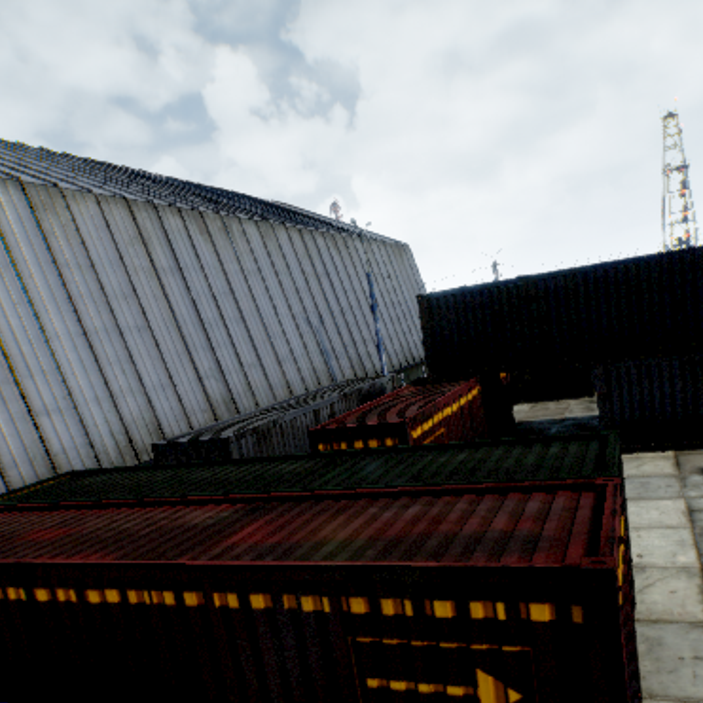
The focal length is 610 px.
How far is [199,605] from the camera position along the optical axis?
6632 mm

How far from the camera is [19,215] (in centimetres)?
2012

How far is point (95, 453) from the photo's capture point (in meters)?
18.7

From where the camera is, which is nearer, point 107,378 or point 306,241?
point 107,378

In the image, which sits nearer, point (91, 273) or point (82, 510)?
point (82, 510)

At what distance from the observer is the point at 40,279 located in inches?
778

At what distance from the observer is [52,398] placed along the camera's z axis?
18334 mm

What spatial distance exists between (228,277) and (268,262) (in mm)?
4144

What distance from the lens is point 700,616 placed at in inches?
343

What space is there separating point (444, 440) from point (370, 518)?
901 cm

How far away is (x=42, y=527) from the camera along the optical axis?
986cm

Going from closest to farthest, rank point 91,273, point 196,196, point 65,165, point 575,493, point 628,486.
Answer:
point 575,493, point 628,486, point 91,273, point 65,165, point 196,196

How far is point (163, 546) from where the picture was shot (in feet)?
25.3

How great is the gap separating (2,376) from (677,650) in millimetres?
17391

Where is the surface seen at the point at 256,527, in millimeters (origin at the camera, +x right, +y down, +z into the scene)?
(-1230, 2357, 7843)

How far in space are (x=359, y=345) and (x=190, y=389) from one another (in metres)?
15.7

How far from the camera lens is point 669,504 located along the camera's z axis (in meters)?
13.5

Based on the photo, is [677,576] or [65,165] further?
[65,165]

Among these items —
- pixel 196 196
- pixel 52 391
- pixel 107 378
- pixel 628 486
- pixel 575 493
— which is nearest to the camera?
pixel 575 493

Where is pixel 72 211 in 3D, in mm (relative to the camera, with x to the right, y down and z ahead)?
(-9287, -4511, 21875)

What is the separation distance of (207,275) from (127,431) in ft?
29.7

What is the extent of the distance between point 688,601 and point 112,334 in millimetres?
18731

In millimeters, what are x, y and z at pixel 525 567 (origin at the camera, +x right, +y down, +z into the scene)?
(1518, 1891, 4978)
